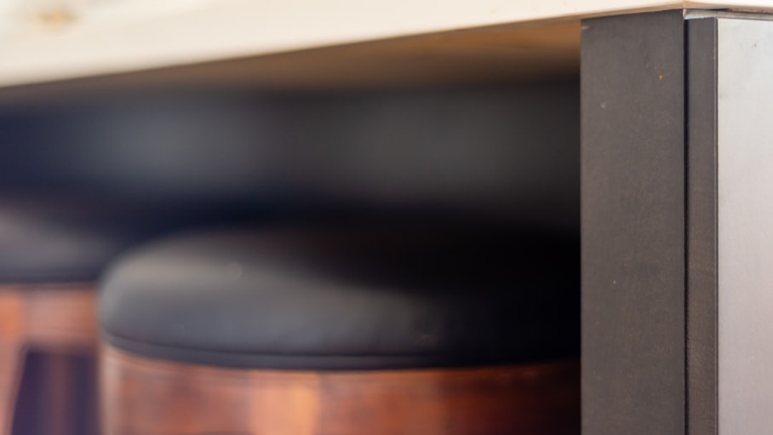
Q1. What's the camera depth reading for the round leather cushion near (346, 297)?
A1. It's about 1163 millimeters away.

